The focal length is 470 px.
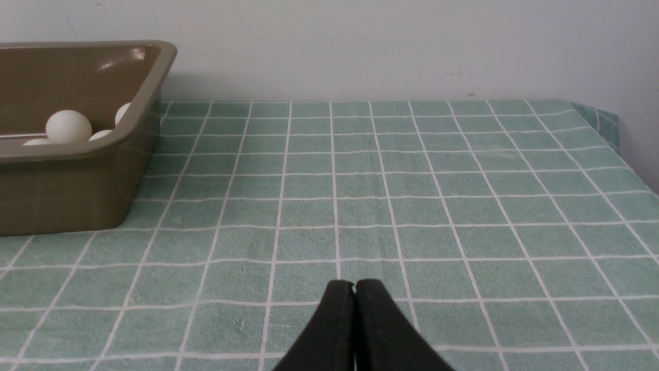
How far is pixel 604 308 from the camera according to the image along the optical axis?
1.037 ft

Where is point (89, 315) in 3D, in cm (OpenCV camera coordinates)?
(-16.6, 8.1, 31.3)

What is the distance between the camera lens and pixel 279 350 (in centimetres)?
29.1

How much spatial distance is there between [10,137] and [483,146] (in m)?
0.505

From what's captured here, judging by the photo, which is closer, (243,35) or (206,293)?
(206,293)

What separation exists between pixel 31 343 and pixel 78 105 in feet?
0.944

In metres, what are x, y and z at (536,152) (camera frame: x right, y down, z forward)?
(0.203, -0.042, 0.481)

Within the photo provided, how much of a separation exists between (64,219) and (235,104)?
26.6 centimetres

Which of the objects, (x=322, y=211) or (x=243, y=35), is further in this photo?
(x=243, y=35)

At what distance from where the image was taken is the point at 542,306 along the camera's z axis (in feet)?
1.044

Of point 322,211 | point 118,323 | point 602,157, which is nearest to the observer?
point 118,323

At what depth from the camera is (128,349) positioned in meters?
0.291

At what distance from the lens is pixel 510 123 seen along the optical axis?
0.533m

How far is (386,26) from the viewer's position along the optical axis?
54.4 centimetres

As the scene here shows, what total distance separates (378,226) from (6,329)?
0.882 feet

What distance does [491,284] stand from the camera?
335mm

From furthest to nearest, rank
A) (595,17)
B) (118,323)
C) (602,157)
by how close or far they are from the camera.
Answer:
(595,17)
(602,157)
(118,323)

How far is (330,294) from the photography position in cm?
10.5

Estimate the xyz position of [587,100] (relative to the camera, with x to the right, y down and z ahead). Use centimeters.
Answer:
(31.8, -12.0, 60.2)

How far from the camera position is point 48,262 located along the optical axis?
35.2 cm

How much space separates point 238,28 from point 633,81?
48.9cm

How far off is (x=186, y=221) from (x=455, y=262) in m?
0.222

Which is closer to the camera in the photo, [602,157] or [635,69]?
[602,157]
